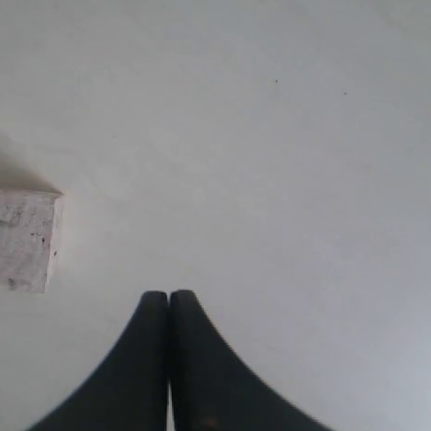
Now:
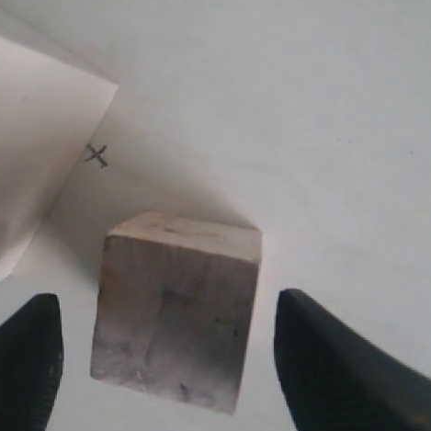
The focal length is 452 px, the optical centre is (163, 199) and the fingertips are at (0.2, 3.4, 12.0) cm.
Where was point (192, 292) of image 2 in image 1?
[15, 219]
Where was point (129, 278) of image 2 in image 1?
out of view
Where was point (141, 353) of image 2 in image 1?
out of view
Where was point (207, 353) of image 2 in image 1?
[26, 256]
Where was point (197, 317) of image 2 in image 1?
[19, 234]
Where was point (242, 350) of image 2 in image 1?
[48, 251]
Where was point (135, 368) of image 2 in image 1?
out of view
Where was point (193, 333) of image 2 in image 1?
[16, 244]
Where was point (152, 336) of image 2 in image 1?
out of view
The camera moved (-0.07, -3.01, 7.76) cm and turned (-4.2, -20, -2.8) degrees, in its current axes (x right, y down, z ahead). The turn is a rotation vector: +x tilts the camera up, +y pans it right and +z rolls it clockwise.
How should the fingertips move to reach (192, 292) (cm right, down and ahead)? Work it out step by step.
Same point in image 1: (15, 219)
Lens distortion: small
Without the rotation = (15, 219) rotated by (4.2, 20, 2.8) degrees = (178, 182)
Disparity in y = 182 - 292 = -110 px
Pixels from centre = 182 - 199 = -17 px
Depth = (focal length × move down - pixels from centre × move ahead) / disparity = (452 × (-3.01) - (-17) × 7.76) / (-110) = (-1360.52 - (-131.92)) / (-110) = -1228.6 / (-110) = 11.2 cm
Right of the camera = (x - centre x) × depth / focal length = (192 - 163) × 11.2 / 452 = 0.7 cm
Down from the camera = (y - centre y) × depth / focal length = (292 - 199) × 11.2 / 452 = 2.3 cm
From the fingertips = (right, down, depth) - fingertips = (0.7, 2.3, 11.2) - (0.2, 3.4, 12.0) = (0.5, -1.1, -0.8) cm
Would closing now pinch that exact spot? maybe
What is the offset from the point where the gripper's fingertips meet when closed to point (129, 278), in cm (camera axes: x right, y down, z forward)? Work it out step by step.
Same point in image 1: out of view, so can't triangulate
Estimated depth ≈ 11.3 cm
Right of the camera = (x - centre x) × depth / focal length = (129 - 163) × 11.3 / 452 = -0.9 cm
Down from the camera = (y - centre y) × depth / focal length = (278 - 199) × 11.3 / 452 = 2.0 cm
From the fingertips = (right, down, depth) - fingertips = (-0.9, 2.0, 11.3) - (0.2, 3.4, 12.0) = (-1.1, -1.4, -0.7) cm
Would closing now pinch that exact spot? maybe
